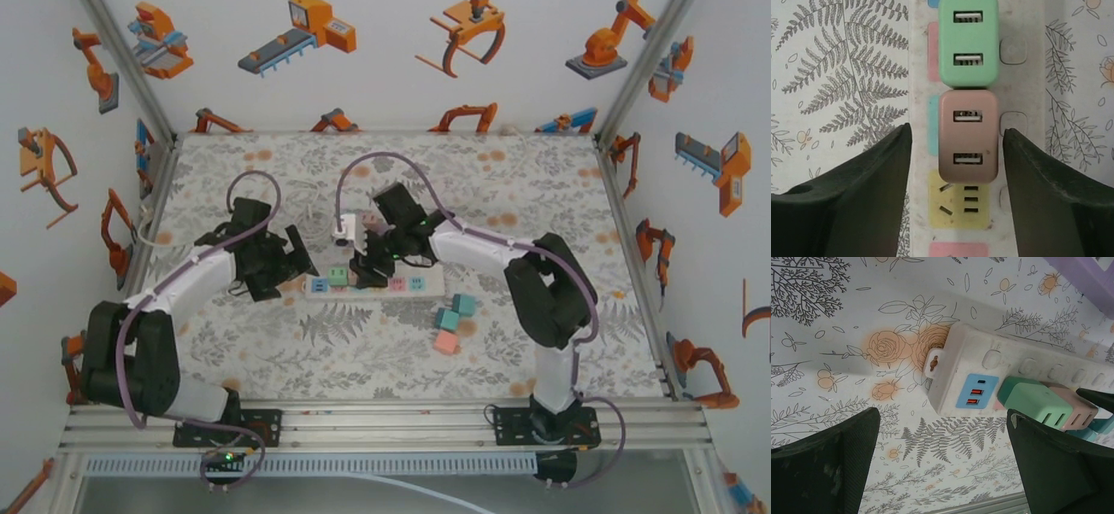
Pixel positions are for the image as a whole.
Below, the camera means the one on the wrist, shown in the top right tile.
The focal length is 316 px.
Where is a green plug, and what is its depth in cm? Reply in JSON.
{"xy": [969, 38], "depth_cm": 13.2}
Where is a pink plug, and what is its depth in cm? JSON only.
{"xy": [967, 137], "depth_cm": 13.3}
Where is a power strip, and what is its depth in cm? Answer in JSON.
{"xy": [1023, 7], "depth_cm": 17.6}
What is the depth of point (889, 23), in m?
0.211
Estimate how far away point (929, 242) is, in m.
0.179
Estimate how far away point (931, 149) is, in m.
0.179
